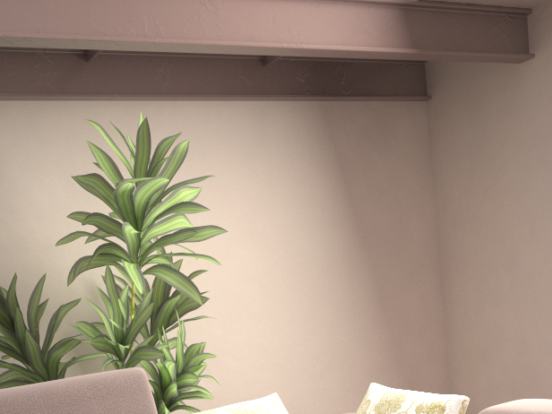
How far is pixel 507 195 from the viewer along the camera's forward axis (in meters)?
4.26

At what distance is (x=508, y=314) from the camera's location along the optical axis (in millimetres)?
4239

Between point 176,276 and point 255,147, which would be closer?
point 176,276

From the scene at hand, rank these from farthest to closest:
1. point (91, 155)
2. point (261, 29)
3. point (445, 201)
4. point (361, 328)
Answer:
point (445, 201), point (361, 328), point (91, 155), point (261, 29)

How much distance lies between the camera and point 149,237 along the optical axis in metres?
3.16

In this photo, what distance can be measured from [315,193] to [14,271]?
5.16 ft

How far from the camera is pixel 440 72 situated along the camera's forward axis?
15.3 feet

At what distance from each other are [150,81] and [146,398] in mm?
1673

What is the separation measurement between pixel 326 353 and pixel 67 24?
2.01 metres

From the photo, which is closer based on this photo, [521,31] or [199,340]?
[199,340]

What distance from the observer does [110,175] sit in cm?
306

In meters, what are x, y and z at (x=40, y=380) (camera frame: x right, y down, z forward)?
(-0.90, 0.63, 3.04)

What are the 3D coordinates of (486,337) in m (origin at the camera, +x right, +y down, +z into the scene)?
(1.13, 0.67, 4.37)

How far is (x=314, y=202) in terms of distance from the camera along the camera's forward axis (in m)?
4.28

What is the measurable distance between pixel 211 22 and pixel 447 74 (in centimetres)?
174

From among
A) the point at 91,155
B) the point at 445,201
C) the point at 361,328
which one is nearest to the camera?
the point at 91,155

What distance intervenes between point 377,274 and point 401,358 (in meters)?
0.48

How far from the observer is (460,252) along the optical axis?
4.53m

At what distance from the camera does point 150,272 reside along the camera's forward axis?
10.0 feet

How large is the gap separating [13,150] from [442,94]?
226 centimetres

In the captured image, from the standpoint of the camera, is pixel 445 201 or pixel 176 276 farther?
pixel 445 201

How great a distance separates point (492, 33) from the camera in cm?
405

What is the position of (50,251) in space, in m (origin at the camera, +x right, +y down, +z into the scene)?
(-0.95, 0.18, 3.54)
